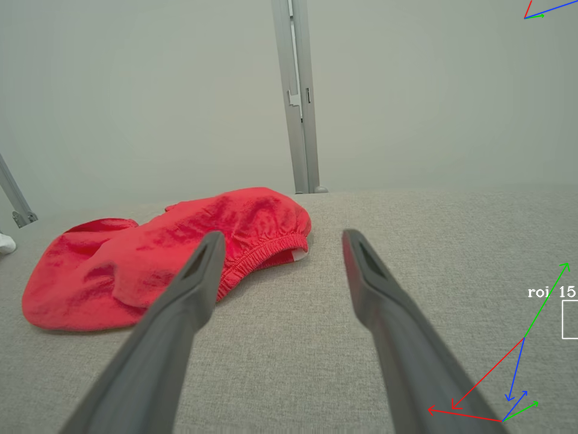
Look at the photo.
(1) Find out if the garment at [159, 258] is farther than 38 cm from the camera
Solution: no
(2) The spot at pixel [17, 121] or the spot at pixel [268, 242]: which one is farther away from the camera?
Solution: the spot at pixel [17, 121]
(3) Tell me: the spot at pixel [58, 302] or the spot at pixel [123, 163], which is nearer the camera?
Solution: the spot at pixel [58, 302]
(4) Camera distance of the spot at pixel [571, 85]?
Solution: 64.2 cm
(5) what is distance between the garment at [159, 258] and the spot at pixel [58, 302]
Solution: 11.3 cm
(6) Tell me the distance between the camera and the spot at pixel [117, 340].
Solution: 26.5 cm
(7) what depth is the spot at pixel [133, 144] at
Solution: 85.1 cm
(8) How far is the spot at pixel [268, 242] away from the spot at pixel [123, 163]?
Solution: 78.4 cm
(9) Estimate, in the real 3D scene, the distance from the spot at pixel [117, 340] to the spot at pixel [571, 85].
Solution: 94.3 cm
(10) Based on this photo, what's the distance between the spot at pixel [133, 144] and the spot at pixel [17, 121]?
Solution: 40.9 cm
